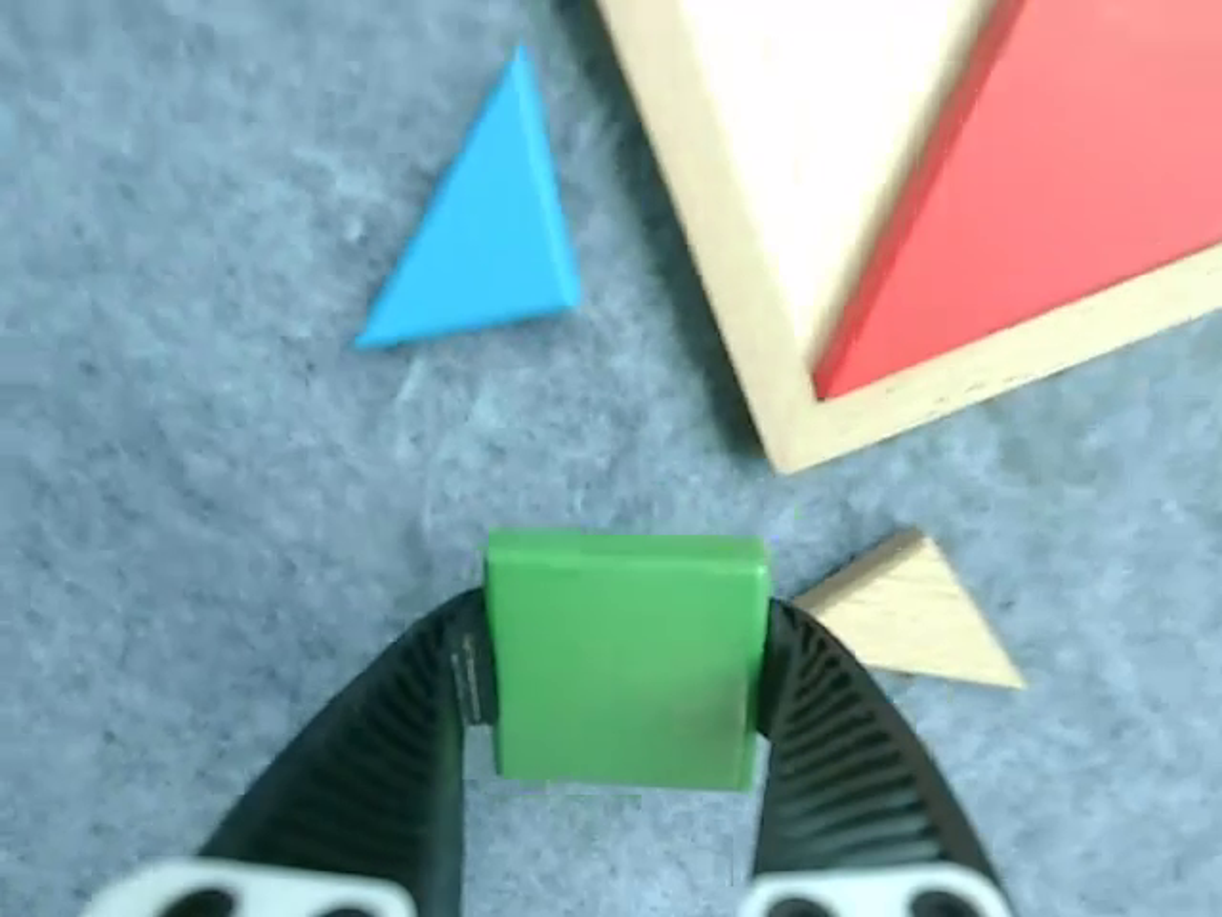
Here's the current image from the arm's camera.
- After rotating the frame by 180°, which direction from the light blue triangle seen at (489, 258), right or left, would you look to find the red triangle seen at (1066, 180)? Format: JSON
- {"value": "left"}
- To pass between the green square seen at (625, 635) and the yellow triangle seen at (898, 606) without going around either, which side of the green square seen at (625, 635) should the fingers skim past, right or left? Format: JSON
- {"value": "right"}
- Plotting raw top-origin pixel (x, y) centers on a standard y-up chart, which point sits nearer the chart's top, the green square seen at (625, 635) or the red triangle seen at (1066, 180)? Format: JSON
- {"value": "the green square"}
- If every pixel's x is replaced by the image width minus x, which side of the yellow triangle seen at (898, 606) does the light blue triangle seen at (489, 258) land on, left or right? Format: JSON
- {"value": "right"}
